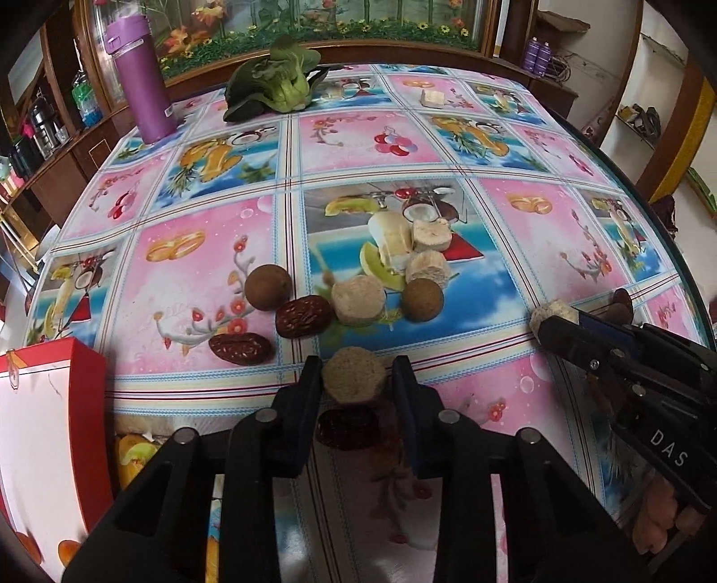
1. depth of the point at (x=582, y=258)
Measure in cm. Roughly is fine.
17 cm
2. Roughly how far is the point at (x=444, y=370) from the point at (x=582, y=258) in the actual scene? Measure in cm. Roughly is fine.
16 cm
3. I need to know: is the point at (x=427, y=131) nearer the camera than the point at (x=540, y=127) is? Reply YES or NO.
YES
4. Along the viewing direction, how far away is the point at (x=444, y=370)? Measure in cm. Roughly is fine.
13 cm
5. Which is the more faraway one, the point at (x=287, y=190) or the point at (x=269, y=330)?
the point at (x=287, y=190)
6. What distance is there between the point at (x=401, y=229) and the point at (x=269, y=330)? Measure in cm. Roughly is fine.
10 cm
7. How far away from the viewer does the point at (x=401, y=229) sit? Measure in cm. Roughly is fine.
17 cm
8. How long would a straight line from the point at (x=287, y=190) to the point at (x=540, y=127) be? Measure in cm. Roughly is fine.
42 cm
